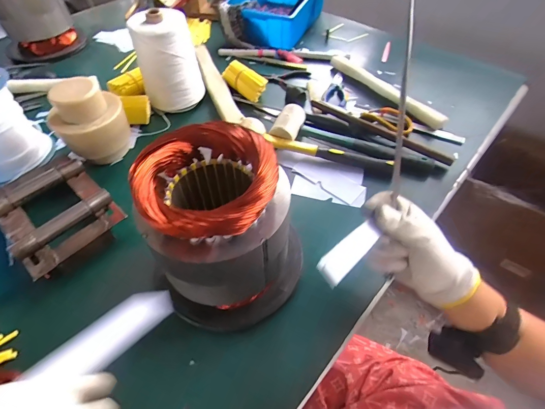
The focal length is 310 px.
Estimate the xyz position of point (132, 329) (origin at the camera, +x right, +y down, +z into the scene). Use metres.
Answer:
(-0.100, 0.089, 0.219)

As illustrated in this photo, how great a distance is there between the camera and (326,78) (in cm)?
76.9

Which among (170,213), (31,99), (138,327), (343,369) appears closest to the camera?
(138,327)

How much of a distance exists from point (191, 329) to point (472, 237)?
1.023 metres

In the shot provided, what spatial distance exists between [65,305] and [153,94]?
41.6 centimetres

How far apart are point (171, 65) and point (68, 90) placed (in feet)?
0.592

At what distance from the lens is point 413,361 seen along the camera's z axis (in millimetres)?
505

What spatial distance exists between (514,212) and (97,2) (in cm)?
280.1

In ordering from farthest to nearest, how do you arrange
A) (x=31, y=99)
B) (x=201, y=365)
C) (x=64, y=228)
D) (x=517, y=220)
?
(x=517, y=220) → (x=31, y=99) → (x=64, y=228) → (x=201, y=365)

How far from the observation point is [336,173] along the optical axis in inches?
21.06

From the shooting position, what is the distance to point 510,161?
1.141 metres

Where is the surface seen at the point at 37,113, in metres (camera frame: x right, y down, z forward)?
(-0.502, -0.194, 0.658)

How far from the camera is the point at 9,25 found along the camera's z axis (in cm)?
74.7

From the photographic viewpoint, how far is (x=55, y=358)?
0.188 meters

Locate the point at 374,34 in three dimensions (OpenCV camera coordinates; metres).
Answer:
(0.305, -0.507, 0.917)

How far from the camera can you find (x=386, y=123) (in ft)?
2.025

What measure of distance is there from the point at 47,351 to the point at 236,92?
553 mm

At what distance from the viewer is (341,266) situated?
27.5 centimetres

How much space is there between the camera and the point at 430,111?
2.021ft

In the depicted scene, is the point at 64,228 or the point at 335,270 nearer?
the point at 335,270

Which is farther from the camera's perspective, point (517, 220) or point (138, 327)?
point (517, 220)

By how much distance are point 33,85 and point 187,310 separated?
646 millimetres

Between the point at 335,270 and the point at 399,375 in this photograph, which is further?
the point at 399,375
